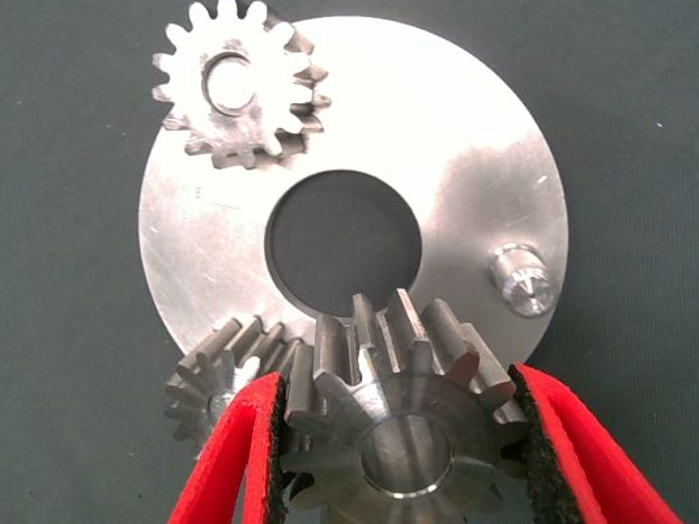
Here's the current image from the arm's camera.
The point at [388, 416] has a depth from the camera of 8.3 centimetres.
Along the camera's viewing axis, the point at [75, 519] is 21.2 centimetres out.
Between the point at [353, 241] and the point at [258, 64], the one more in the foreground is the point at [258, 64].
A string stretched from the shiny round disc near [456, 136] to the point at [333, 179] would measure 4.1 centimetres.
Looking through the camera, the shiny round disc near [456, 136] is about 15.1 centimetres away.
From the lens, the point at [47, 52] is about 16.4 centimetres away.
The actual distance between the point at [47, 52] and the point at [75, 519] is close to 18.4 centimetres.
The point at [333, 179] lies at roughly 16.3 centimetres from the camera.
